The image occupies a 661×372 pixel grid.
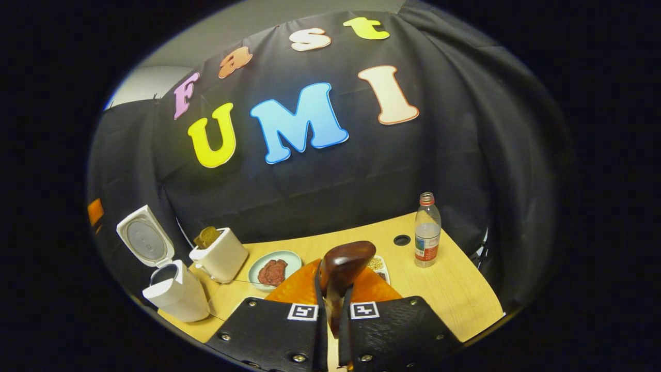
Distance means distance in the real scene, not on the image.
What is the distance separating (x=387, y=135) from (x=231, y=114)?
65.5 cm

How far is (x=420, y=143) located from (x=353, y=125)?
263 millimetres

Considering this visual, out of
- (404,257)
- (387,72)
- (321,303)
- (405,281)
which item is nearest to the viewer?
(321,303)

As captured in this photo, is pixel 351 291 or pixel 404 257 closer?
pixel 351 291

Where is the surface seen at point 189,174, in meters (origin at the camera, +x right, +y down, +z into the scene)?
(-0.746, -0.086, 0.628)

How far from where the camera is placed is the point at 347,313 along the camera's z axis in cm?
6.3

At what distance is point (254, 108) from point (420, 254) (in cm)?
79.2

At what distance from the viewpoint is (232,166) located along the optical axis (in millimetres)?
620

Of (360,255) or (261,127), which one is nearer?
(360,255)

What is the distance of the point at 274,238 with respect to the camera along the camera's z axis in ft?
2.329

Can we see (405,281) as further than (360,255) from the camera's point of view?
Yes

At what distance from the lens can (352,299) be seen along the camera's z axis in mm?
77

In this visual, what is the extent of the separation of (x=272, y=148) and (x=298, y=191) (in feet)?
0.716

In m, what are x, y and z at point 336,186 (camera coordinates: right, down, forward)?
(0.018, -0.009, 0.622)

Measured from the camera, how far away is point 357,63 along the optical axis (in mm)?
483

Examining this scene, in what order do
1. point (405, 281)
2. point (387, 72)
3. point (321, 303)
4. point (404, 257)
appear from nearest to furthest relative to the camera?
point (321, 303) → point (405, 281) → point (404, 257) → point (387, 72)

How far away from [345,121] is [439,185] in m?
0.459

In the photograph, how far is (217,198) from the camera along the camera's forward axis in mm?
662

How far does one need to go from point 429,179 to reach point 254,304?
687 mm

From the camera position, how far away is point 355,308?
63 mm

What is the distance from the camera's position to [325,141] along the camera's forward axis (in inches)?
22.85

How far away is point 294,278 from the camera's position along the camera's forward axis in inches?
3.93

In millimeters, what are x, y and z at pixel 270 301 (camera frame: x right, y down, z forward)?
(-33, 69, 65)
